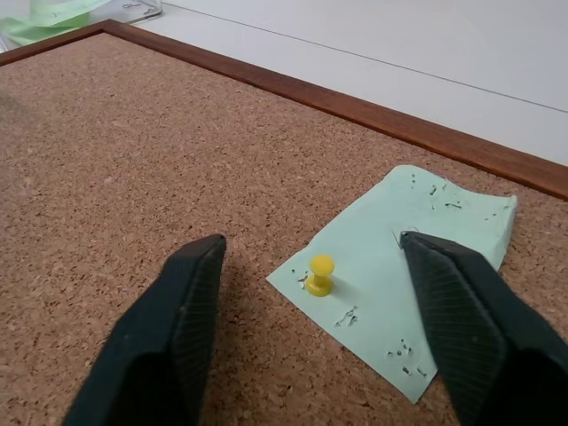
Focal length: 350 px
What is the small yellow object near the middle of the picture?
It is a yellow pushpin.

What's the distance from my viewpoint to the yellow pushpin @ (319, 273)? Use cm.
9

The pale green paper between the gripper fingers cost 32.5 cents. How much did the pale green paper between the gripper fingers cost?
32.5 cents

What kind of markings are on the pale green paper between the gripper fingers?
small dark scribble-like marks

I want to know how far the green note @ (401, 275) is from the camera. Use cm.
10

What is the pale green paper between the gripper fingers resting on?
The paper is resting on a brown speckled cork board.

